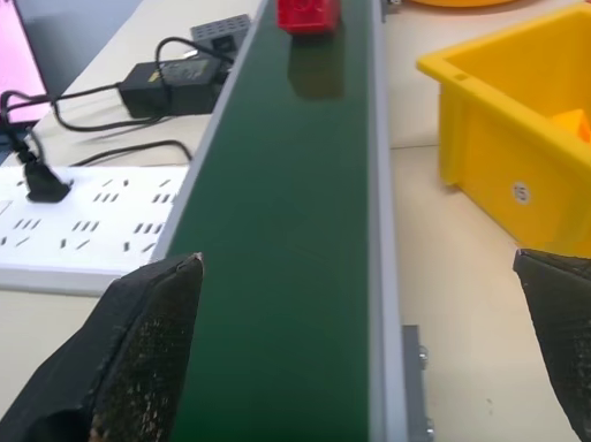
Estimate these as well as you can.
Can you tell if the point at (199,86) is more than 0.7 m away from the camera?
=> No.
Distance of the block at (307,1) from the lens?
=> 0.285 m.
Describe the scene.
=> A long dark green strip with pale metal edges, like a conveyor belt, runs across a cream surface, with a red block at its far end. A white power strip, black cables and a black adapter are on the left, and a yellow bin is on the right. Two dark gripper fingers show at the lower edges of the view.
am i right that the point at (235,208) is further from camera than the point at (14,1)
=> No.
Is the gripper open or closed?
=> It is open.
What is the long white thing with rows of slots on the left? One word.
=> Powerstrip
I want to know how far the point at (273,153) is from the camera.
=> 0.222 m.
